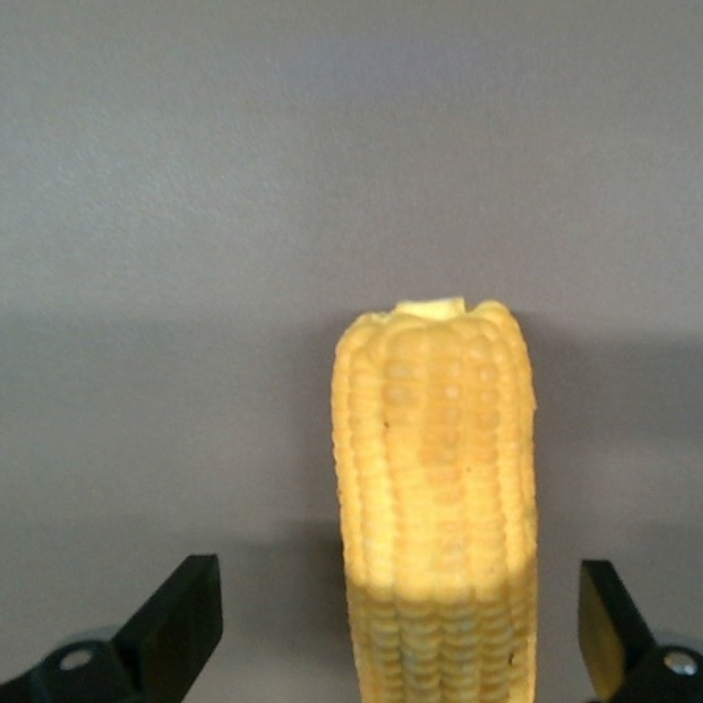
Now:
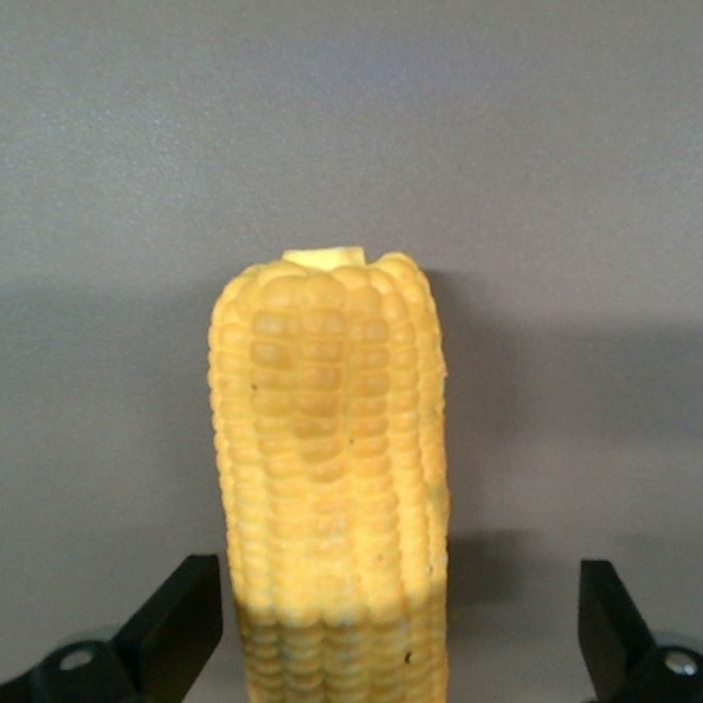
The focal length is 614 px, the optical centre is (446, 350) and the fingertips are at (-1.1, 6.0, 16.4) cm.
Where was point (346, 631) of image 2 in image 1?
[462, 636]
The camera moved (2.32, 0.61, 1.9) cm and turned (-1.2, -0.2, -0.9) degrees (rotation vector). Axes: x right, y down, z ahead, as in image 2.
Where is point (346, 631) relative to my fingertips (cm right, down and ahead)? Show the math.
Match in image 1: (462, 636)
Lens distortion: small
Corrected for the turn = (462, 636) rotated by (1.2, 0.2, 0.9) degrees = (460, 621)
Disparity in x = 460 - 346 = 114 px
Pixels from centre = 460 - 446 = 14 px
Depth = (focal length * move right - pixels from centre * move ahead) / disparity = (614 * 2.32 - 14 * 1.9) / 114 = (1424.48 - 26.6) / 114 = 1397.88 / 114 = 12.3 cm
Right of the camera = (x - centre x) * depth / focal length = (346 - 446) * 12.3 / 614 = -2.0 cm
Down from the camera = (y - centre y) * depth / focal length = (631 - 350) * 12.3 / 614 = 5.6 cm
From the fingertips = (right, down, depth) - fingertips = (-2.0, 5.6, 12.3) - (-1.1, 6.0, 16.4) = (-0.9, -0.4, -4.1) cm
Would closing now pinch that exact spot? maybe
